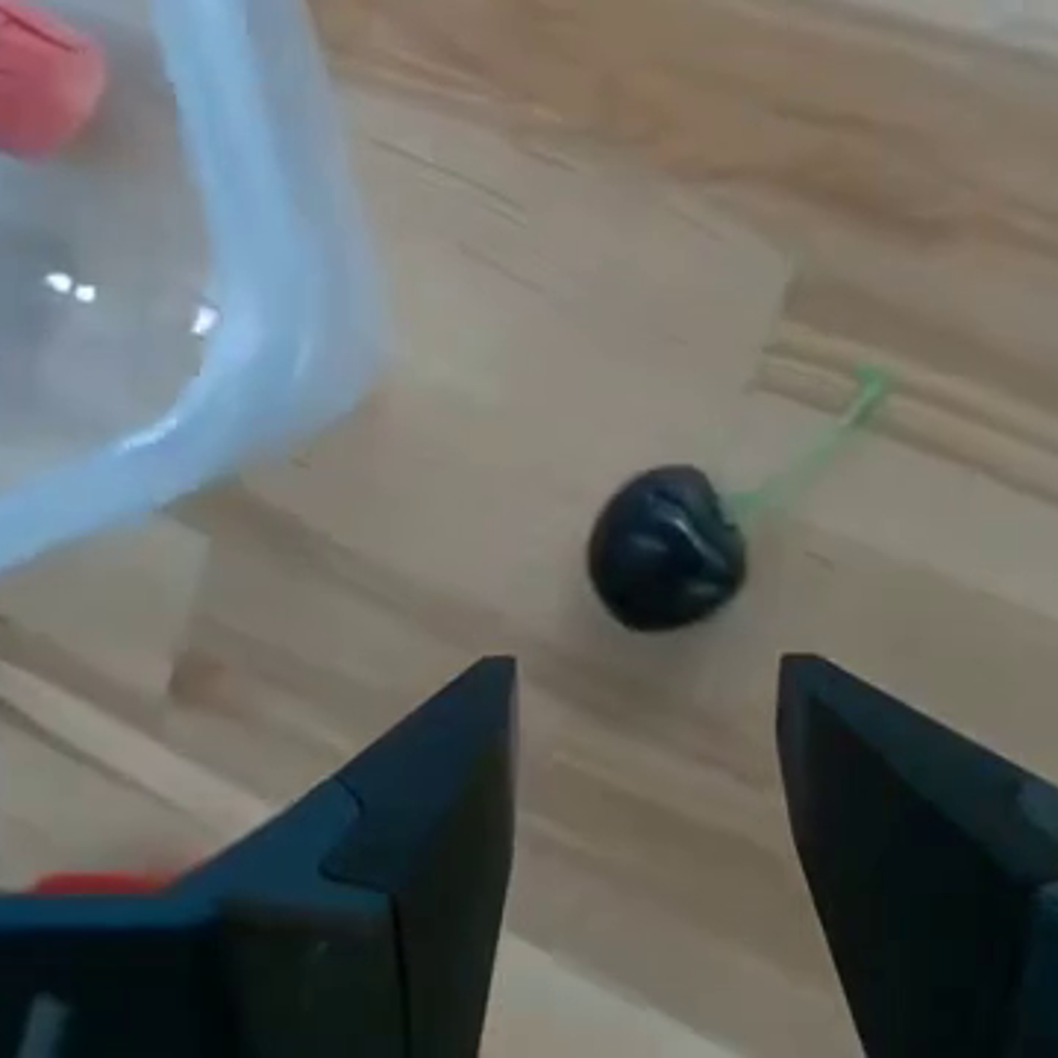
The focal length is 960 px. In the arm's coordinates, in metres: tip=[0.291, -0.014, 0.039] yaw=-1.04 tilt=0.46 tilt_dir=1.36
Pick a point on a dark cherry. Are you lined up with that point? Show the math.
Dark cherry: pixel (668, 551)
Going straight down, the gripper lands at: (732, 631)
Error right in the image ~ -0.007 m
Error up in the image ~ 0.013 m
Image right, in the arm's axes = (cos(yaw), sin(yaw)) = (cos(-1.04), sin(-1.04)) = (0.506, -0.862)
Image up, in the arm's axes = (-sin(yaw), cos(yaw)) = (0.862, 0.506)
Move = error right * image right + error up * image up = -0.007 * (0.506, -0.862) + 0.013 * (0.862, 0.506) = (0.008, 0.013) m
New position = tip + move = (0.291, -0.014) + (0.008, 0.013) = (0.299, -0.001) m
Length of the move = sqrt(0.008**2 + 0.013**2) = 0.015 m
Lined up (within 0.02 m)? 0.015 < 0.02, so yes
